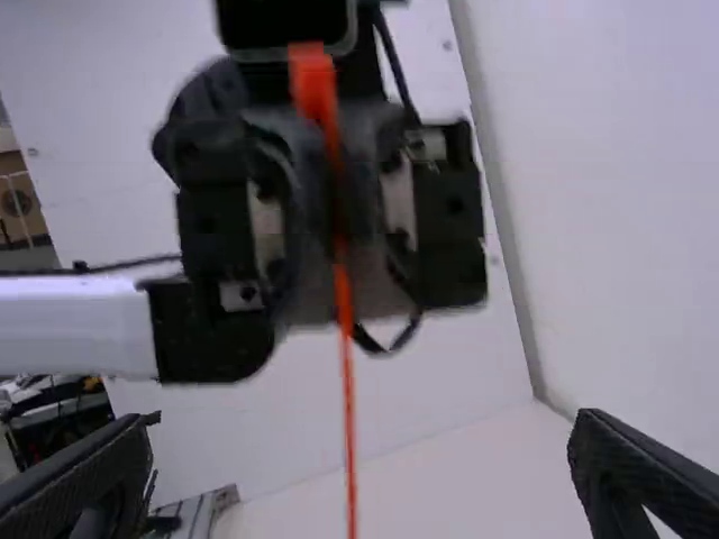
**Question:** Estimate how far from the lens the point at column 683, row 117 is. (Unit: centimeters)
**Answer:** From the lens, the point at column 683, row 117 is about 46.5 cm away.

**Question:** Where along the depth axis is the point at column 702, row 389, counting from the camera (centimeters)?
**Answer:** The distance between the lens and the point at column 702, row 389 is 53.4 cm.

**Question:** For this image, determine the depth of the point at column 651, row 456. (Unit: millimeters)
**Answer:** From where the picture was taken, the point at column 651, row 456 is about 70 mm away.

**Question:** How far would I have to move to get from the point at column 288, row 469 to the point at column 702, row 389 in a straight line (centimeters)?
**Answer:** The point at column 288, row 469 and the point at column 702, row 389 are 67.0 cm apart.

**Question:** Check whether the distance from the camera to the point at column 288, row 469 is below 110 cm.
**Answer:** yes

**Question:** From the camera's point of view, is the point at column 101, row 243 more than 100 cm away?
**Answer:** no

